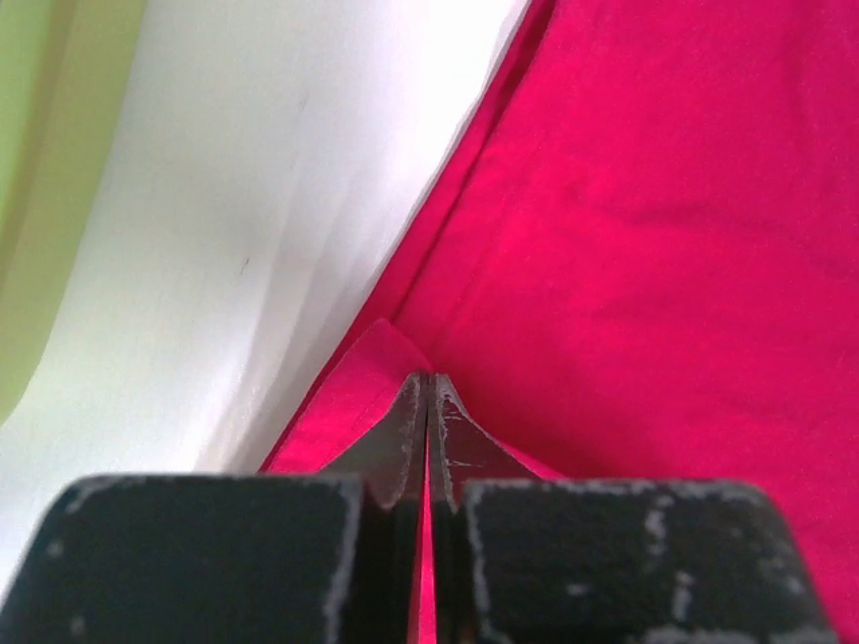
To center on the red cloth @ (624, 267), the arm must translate right.
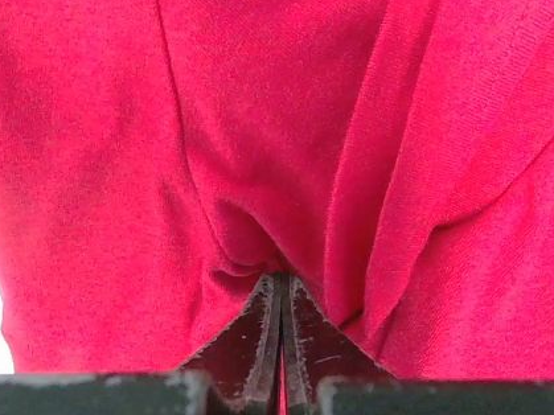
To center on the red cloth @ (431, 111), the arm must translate right.
